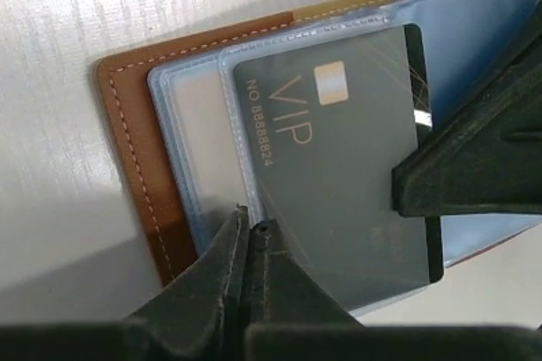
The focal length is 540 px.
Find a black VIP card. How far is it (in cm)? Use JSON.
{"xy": [335, 111], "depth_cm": 15.3}
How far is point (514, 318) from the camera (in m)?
0.288
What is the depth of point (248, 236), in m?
0.127
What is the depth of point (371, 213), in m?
0.163
